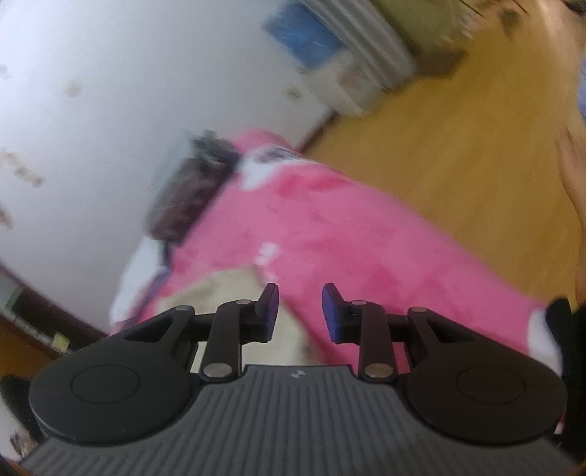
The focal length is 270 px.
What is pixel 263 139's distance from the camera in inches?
24.90

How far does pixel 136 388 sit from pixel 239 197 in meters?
0.464

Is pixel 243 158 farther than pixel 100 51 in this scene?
No

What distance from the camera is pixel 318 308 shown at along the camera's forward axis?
0.217m

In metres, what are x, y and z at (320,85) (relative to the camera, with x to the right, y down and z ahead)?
(0.123, -0.807, 1.363)

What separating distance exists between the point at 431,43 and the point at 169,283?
1.621m

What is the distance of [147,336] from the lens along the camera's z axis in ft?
0.225

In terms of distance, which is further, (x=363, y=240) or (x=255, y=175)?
(x=255, y=175)

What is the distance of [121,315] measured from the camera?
0.619m

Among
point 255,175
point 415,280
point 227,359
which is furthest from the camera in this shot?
point 255,175

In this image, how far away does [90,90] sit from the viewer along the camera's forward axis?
3.378ft

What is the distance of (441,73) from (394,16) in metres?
0.399

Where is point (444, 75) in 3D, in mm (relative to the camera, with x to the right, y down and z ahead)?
(703, -746, 1022)

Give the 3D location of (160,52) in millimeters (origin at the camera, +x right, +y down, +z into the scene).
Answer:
(-727, -946, 1082)

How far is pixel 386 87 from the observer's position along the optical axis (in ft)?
4.232

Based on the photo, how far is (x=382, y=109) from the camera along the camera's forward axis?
4.220ft

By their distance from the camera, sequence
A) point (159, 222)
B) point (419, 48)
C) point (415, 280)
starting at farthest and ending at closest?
point (419, 48), point (159, 222), point (415, 280)

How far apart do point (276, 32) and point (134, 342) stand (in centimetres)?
153.2

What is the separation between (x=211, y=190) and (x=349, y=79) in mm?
1059

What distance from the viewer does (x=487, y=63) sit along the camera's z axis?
835 mm

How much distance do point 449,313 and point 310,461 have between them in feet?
0.467

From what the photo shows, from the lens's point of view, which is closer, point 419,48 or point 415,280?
point 415,280

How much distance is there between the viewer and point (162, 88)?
1186mm
